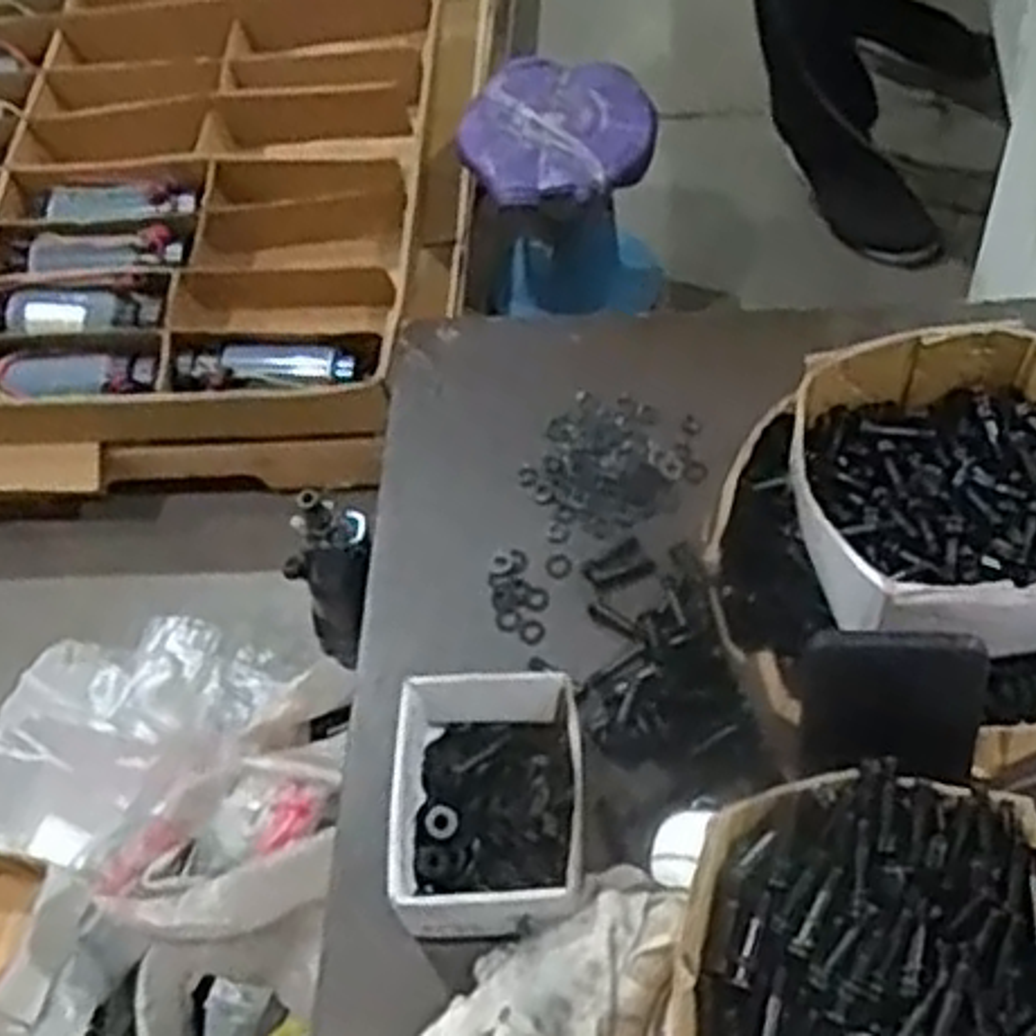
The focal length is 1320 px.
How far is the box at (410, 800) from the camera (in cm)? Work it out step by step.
Edge pixels: (481, 672), (481, 939)
Actual span ~ 13.4 cm
Apparent span = 939 - 672 = 267 px
Depth = focal length * actual span / apparent span = 1320 * 13.4 / 267 = 66.2 cm
